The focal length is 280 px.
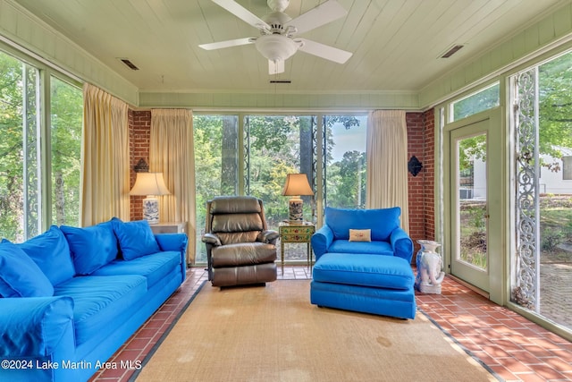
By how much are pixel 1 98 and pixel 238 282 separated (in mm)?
2697

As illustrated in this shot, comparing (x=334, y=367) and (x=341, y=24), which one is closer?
(x=334, y=367)

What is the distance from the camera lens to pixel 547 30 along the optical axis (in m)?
2.34

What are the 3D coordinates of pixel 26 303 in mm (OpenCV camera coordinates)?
(-1333, 578, 1446)

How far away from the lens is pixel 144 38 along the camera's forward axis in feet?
8.80

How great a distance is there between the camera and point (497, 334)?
233 cm

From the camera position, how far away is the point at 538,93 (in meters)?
2.58

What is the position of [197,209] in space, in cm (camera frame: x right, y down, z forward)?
(-136, 29, 436)

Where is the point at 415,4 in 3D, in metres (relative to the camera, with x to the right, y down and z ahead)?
(1.01, -1.45, 2.20)

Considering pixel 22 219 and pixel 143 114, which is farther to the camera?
pixel 143 114

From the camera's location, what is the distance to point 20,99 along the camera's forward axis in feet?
7.96

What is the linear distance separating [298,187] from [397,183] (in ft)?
5.16

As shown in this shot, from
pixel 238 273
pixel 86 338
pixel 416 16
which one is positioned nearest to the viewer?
pixel 86 338

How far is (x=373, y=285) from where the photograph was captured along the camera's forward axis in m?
2.61

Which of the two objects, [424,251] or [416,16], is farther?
[424,251]

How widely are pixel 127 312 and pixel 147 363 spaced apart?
0.41 metres

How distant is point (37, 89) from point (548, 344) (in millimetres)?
4827

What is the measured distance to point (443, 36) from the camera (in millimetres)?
2686

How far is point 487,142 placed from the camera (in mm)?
3094

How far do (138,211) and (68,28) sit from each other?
8.17 ft

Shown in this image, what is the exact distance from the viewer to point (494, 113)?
295 centimetres

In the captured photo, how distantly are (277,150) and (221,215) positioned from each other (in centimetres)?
138

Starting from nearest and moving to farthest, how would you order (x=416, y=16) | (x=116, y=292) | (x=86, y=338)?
(x=86, y=338)
(x=116, y=292)
(x=416, y=16)
